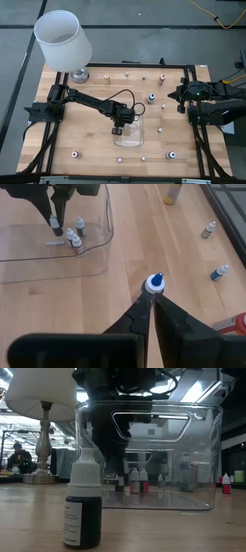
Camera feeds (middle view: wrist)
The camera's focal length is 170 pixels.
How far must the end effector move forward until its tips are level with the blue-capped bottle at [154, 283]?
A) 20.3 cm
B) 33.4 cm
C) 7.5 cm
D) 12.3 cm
D
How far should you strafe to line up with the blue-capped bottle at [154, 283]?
1.6 cm to the right
